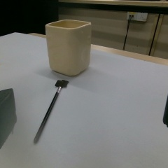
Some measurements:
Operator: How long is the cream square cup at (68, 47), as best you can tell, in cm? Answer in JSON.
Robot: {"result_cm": 13.9}
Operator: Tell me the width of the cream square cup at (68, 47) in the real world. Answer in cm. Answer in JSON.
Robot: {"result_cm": 9.9}
